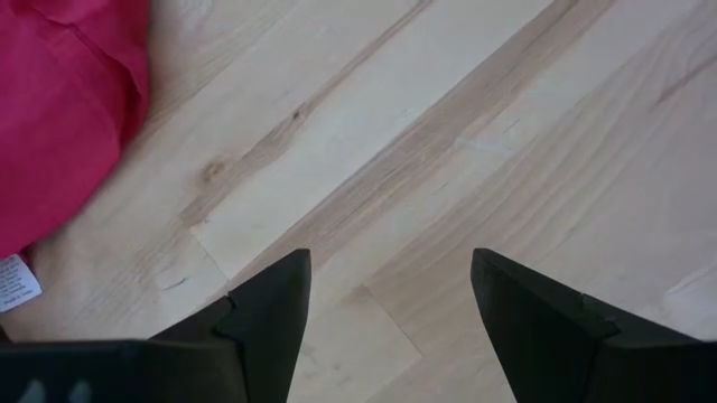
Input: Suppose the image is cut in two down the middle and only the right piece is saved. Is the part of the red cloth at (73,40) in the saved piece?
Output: no
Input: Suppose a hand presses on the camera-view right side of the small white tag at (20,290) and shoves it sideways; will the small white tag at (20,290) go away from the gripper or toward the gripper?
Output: away from the gripper
